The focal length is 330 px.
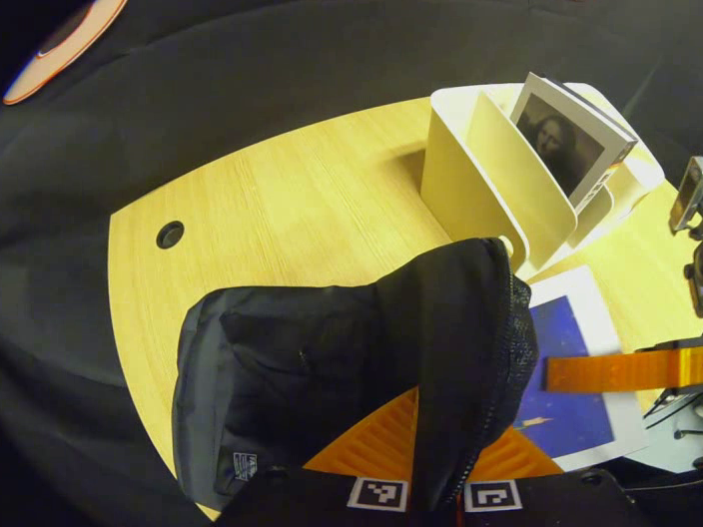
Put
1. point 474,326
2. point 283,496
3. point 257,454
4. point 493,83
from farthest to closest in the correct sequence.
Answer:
point 493,83 → point 257,454 → point 474,326 → point 283,496

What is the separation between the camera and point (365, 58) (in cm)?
44.3

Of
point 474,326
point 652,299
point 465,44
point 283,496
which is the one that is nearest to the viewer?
point 283,496

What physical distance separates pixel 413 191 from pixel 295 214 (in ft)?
0.62

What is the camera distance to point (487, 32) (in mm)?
428

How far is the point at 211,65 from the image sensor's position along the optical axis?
34.2cm

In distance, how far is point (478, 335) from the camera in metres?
0.10

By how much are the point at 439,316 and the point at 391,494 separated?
0.251 ft

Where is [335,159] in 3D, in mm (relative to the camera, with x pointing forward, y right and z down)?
(533, -36, -205)

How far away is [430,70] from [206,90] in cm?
42.3

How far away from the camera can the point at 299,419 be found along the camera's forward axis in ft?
0.86

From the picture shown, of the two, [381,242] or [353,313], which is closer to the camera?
[353,313]

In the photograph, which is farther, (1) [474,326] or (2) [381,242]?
(2) [381,242]

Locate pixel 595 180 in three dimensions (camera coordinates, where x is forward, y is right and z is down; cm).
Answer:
(27.2, 26.8, -11.3)

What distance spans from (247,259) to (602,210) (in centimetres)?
50.3

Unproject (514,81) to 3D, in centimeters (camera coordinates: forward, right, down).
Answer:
(60.7, 37.4, -53.5)

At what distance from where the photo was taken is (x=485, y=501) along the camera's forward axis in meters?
0.05

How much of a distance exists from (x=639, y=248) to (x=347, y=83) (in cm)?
64.6

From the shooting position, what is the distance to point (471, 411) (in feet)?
0.29

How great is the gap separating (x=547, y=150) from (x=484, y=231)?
5.93 inches

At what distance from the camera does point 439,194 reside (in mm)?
416

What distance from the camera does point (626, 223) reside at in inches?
17.32

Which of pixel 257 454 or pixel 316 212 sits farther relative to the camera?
pixel 316 212
